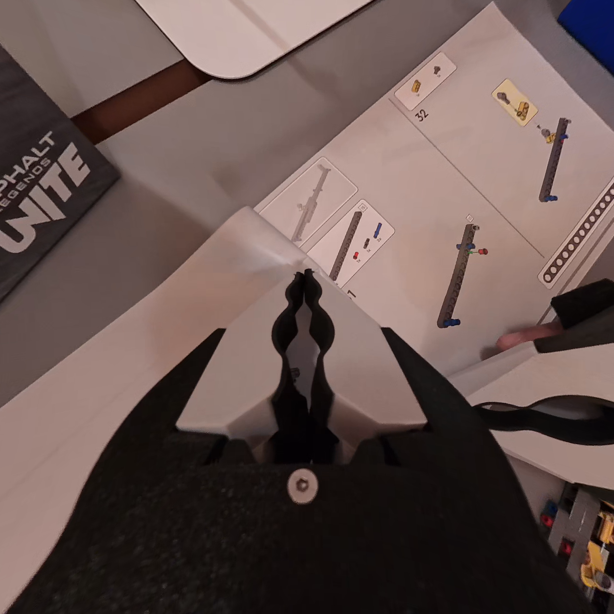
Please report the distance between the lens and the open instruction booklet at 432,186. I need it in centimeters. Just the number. 17.7
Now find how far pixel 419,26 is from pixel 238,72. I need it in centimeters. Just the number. 14.6
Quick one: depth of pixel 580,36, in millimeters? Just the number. 216
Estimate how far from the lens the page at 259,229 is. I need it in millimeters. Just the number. 144
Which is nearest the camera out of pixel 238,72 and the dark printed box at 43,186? dark printed box at 43,186
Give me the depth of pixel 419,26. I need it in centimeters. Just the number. 19.5
